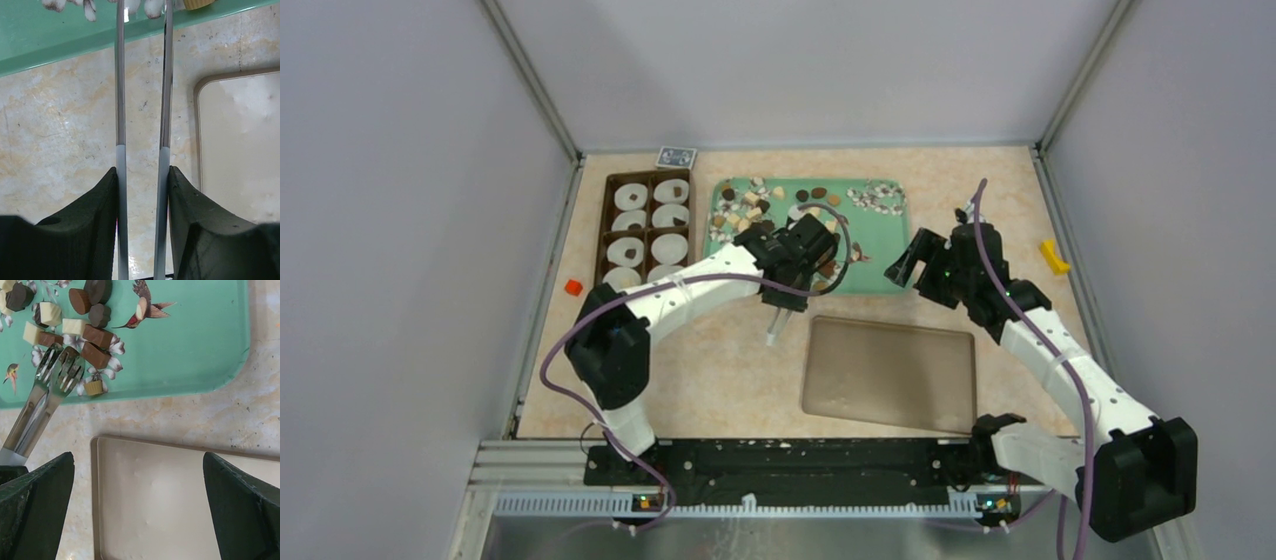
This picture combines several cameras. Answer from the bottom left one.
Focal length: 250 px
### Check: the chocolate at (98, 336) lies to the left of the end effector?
Yes

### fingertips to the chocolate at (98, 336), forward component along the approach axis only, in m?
0.196 meters

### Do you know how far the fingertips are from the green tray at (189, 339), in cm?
16.5 centimeters

